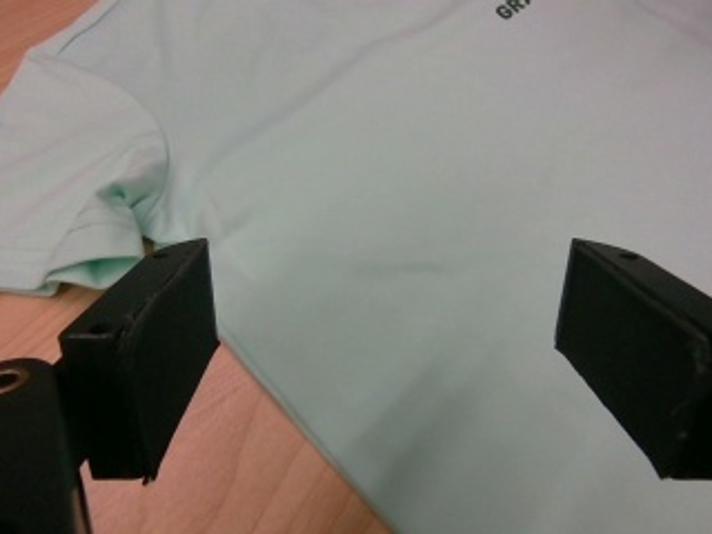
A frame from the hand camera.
(1) how far the sleeve seen at (67, 210) from pixel (188, 483)
Answer "absent" if you can't see it.
Solution: approx. 0.126 metres
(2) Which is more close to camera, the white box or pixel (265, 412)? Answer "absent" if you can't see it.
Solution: absent
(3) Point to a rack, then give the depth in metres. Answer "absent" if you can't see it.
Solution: absent
